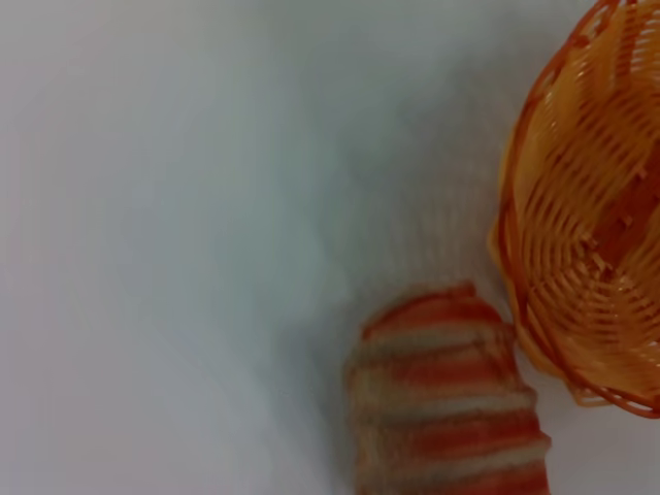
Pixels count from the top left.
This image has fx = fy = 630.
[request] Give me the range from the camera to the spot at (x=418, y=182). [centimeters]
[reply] 23.8 centimeters.
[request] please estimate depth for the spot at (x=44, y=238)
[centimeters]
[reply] 20.0 centimeters.
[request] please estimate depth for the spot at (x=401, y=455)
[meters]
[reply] 0.186 meters.
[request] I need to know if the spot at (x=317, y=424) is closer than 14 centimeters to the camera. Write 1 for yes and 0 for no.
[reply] 0
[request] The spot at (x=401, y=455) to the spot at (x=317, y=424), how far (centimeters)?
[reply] 3.4 centimeters.
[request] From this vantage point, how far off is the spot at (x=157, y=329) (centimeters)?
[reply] 20.3 centimeters.
